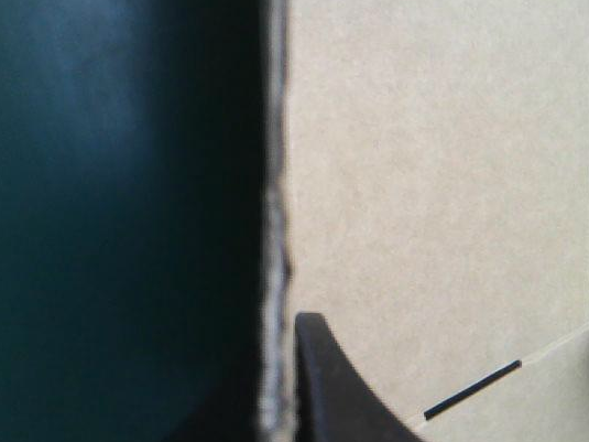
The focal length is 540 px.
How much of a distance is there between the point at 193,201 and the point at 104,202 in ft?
0.106

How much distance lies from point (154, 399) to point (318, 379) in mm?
145

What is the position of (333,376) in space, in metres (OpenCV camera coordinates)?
(0.006, 0.025, 0.089)

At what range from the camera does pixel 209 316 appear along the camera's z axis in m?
0.216

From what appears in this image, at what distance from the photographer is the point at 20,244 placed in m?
0.195

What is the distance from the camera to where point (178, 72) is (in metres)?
0.202

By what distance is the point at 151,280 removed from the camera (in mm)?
208

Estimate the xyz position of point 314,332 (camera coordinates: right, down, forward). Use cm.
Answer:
(0.4, 2.2, 10.7)

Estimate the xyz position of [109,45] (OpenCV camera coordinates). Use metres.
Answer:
(-0.066, -0.063, 0.195)

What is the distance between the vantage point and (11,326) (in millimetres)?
198

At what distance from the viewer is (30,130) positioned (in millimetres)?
191

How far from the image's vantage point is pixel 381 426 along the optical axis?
0.076 meters

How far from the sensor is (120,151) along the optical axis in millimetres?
200

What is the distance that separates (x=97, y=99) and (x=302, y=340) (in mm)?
135

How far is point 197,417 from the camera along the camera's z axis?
7.8cm

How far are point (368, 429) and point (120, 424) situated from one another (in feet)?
0.540

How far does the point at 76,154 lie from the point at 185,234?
0.159 ft

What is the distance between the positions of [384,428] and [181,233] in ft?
0.482
